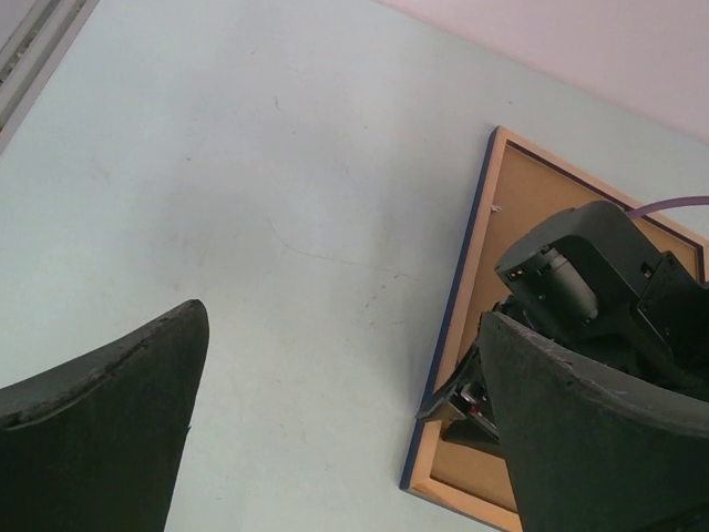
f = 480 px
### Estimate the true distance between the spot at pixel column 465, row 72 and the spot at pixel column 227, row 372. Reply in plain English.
The spot at pixel column 465, row 72 and the spot at pixel column 227, row 372 sit about 49.7 centimetres from each other.

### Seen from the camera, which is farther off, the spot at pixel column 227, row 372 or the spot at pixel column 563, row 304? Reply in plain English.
Of the spot at pixel column 227, row 372 and the spot at pixel column 563, row 304, the one farther from the camera is the spot at pixel column 227, row 372.

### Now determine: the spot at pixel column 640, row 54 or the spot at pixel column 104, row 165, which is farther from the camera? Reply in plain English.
Between the spot at pixel column 640, row 54 and the spot at pixel column 104, row 165, the more distant from the lens is the spot at pixel column 640, row 54.

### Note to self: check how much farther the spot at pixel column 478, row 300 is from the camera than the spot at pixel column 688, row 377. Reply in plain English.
Relative to the camera, the spot at pixel column 478, row 300 is deeper than the spot at pixel column 688, row 377 by 27.5 centimetres.

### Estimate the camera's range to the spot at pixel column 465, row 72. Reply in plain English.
The image puts the spot at pixel column 465, row 72 at a depth of 63.8 centimetres.

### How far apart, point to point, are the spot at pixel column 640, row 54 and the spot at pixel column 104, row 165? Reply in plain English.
The distance from the spot at pixel column 640, row 54 to the spot at pixel column 104, row 165 is 69.0 centimetres.

